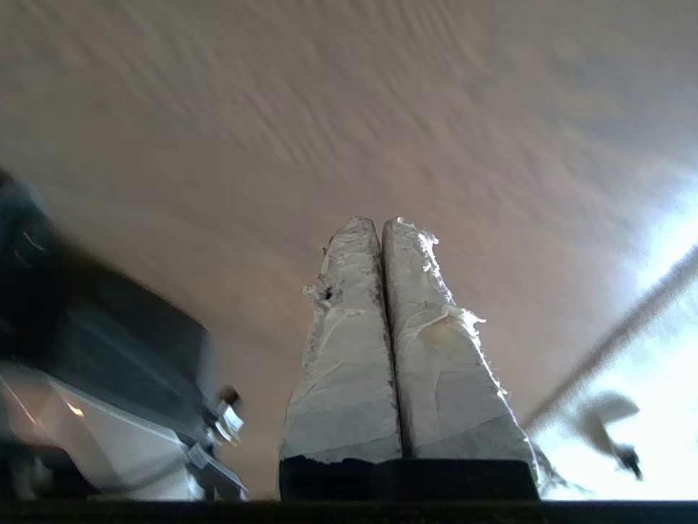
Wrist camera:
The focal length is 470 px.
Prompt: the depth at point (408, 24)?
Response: Around 43.7 centimetres

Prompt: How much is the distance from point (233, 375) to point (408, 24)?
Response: Around 55.3 centimetres

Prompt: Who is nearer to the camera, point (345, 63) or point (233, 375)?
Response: Point (345, 63)

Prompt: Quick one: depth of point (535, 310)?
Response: Around 69.7 centimetres

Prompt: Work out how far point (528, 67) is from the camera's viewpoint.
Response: Around 47.2 centimetres

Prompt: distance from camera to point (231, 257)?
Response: Around 58.7 centimetres

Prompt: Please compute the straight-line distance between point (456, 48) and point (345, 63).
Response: Around 10.8 centimetres

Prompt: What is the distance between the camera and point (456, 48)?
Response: Around 45.4 centimetres

